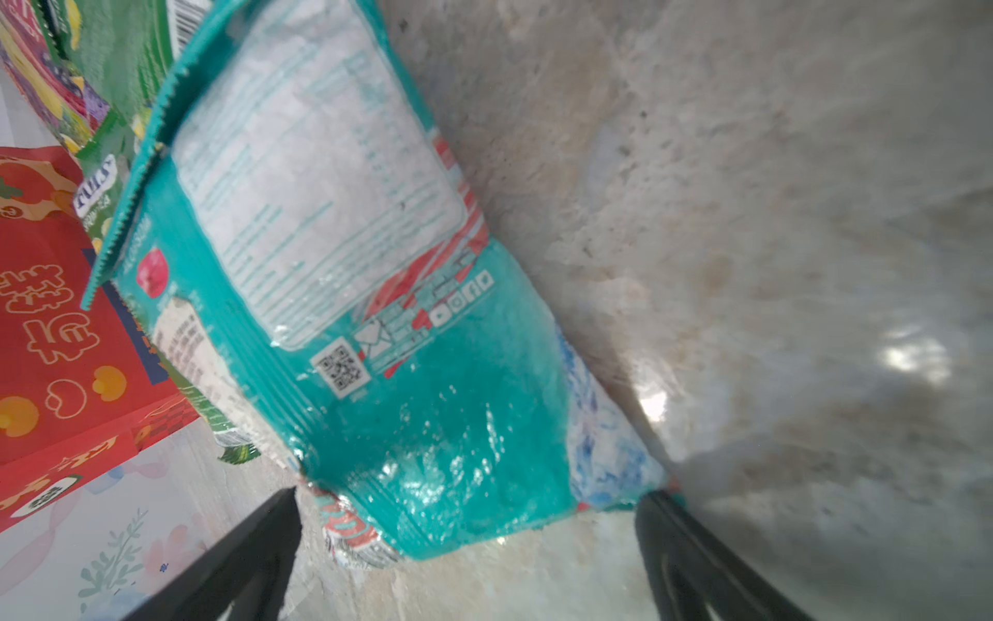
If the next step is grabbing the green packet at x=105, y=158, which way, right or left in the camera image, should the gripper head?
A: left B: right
A
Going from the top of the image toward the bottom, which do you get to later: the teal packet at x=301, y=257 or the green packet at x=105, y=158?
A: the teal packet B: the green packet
A
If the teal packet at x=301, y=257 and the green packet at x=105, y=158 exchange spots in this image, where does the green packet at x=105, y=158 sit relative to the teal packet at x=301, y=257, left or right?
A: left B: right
B
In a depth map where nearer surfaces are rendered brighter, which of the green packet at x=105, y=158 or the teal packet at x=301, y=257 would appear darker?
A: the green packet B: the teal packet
A
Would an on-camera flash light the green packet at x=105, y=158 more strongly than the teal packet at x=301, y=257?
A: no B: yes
A
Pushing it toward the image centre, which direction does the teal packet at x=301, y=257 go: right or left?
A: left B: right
B
